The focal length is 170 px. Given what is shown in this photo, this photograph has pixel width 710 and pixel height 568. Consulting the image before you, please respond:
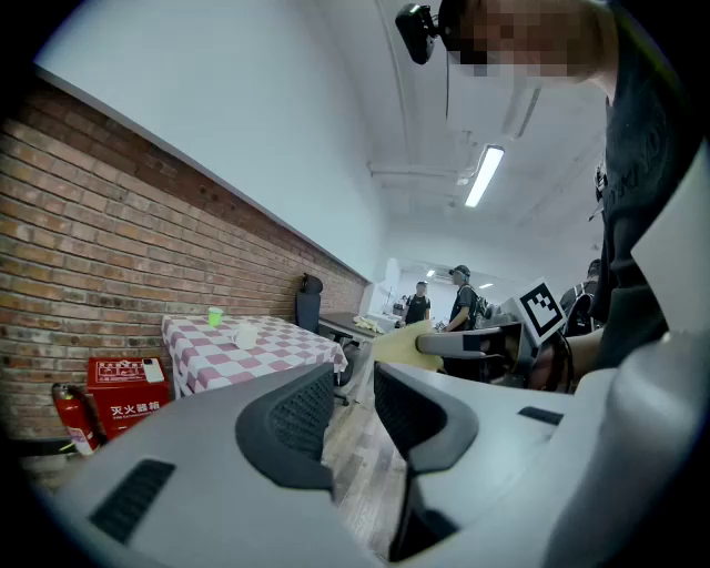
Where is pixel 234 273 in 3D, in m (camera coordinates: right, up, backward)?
(-0.749, 0.058, -0.910)

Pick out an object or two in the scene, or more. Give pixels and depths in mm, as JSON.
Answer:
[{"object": "white cup", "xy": [246, 334], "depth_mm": 620}]

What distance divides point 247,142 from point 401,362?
3.609 feet

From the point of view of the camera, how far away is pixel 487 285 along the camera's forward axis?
10.899 ft

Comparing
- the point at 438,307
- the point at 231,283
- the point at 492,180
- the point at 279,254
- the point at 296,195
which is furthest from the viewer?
the point at 438,307

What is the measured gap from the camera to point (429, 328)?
0.214 m

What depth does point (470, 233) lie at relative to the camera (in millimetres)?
3123

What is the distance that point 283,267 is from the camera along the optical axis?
4.304ft

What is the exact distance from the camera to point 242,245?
92.0 cm

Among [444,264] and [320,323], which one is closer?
[320,323]

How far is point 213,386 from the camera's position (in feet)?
1.116

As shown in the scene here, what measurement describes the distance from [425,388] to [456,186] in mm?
3217

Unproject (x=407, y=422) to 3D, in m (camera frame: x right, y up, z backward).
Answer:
(0.026, -0.070, -0.068)

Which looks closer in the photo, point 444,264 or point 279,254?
point 279,254

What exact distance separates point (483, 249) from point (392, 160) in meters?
2.540

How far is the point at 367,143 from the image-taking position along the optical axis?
6.221 feet

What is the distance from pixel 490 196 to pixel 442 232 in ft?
4.014

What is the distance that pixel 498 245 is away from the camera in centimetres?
288.9
